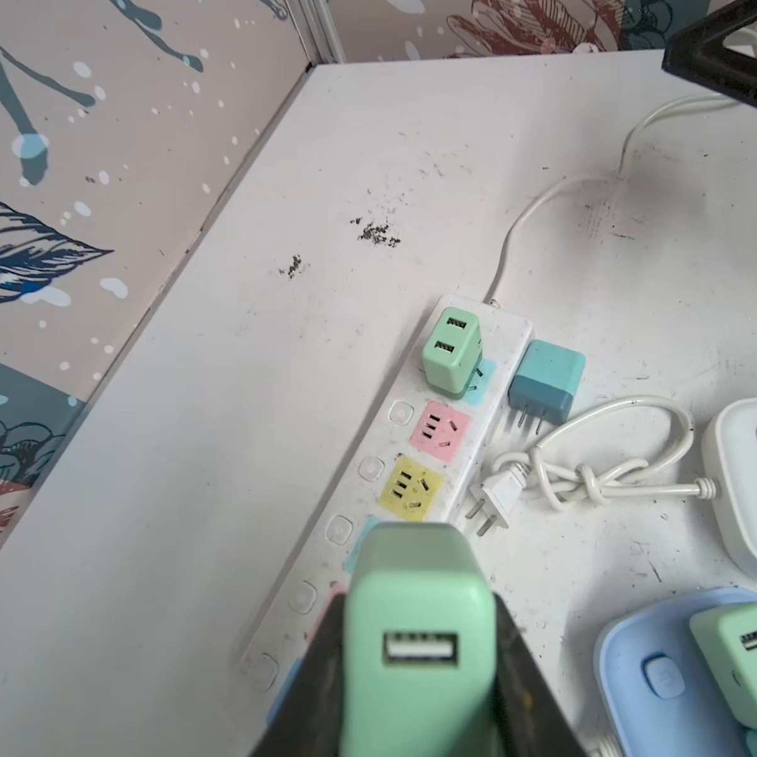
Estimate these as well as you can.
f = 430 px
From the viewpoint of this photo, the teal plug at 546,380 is 29.4 centimetres away.
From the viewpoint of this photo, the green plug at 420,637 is 7.0 centimetres away.
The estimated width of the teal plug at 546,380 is 4.0 centimetres.
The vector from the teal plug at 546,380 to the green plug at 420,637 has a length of 24.4 centimetres.
